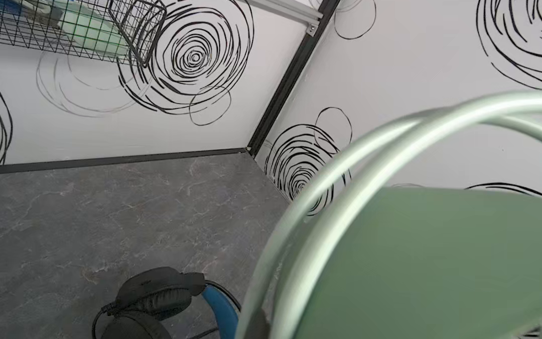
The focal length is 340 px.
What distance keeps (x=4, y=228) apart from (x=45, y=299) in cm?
13.3

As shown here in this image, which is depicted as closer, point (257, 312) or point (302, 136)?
point (257, 312)

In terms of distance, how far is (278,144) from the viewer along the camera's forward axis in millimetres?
1028

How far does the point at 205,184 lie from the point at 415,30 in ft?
1.931

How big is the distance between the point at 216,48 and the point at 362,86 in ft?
1.202

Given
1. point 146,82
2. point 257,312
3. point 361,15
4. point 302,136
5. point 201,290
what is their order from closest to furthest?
point 257,312 → point 201,290 → point 146,82 → point 361,15 → point 302,136

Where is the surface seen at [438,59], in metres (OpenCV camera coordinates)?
(0.361, -0.223, 0.697)

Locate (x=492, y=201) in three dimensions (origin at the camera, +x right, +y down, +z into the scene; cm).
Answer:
(4.9, 0.6, 7.5)

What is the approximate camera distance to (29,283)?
0.499 metres

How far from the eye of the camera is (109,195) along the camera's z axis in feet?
2.198

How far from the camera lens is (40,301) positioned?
49.1 cm

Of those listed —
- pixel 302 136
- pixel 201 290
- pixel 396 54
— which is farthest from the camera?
pixel 302 136

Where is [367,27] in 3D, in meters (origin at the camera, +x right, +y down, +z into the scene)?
(0.241, -0.330, 0.799)

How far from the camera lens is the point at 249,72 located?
867 millimetres

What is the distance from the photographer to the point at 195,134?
89.3 cm

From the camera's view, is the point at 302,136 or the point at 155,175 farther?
the point at 302,136

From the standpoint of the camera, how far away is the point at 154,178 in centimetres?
76.1

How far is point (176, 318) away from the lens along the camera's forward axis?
567 millimetres

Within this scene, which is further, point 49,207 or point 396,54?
point 396,54

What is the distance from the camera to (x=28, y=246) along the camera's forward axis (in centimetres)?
53.4

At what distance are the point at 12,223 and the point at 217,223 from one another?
14.04 inches

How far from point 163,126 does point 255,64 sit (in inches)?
10.76

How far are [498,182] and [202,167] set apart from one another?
653mm
